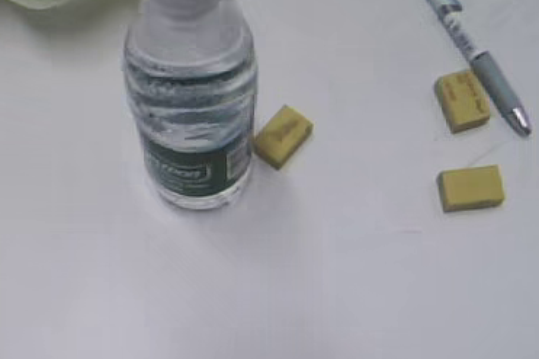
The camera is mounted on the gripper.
What's the actual width across the yellow eraser at <289, 128>, in centimetres? Just the number.
Answer:
2.2
